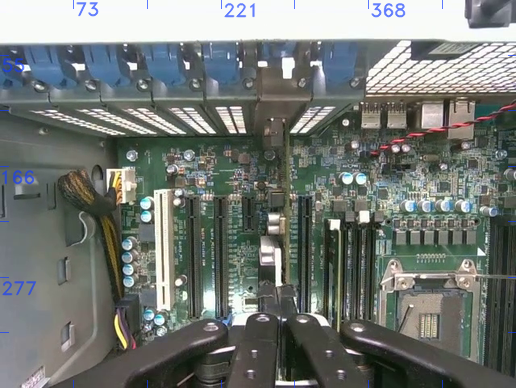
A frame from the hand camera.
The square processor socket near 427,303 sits 0.24 m from the camera.
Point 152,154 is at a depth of 0.23 m.
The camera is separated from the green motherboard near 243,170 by 0.23 m.
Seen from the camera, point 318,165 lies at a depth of 0.23 m.
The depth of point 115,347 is 0.24 m.
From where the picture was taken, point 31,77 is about 0.12 m away.
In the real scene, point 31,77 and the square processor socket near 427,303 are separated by 0.28 m, point to point.
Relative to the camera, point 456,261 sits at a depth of 0.24 m.
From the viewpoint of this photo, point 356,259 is 0.24 m away.
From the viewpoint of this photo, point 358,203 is 0.23 m away.
